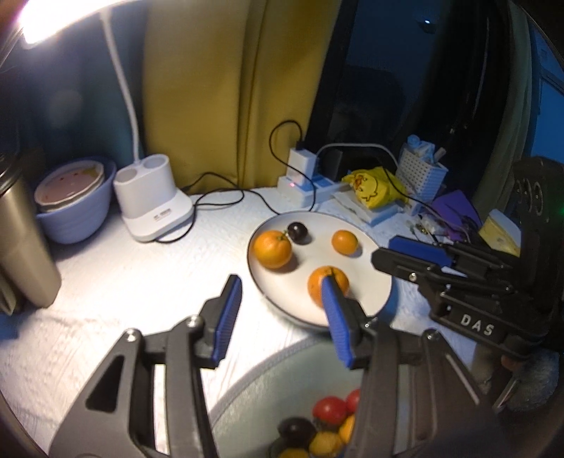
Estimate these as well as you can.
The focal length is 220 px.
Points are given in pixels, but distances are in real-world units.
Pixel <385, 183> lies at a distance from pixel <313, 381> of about thirty-four centimetres.
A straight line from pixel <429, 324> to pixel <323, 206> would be twenty-six centimetres long.
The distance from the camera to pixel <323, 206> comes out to thirty-eight centimetres.
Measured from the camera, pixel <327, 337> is nineteen centimetres away.
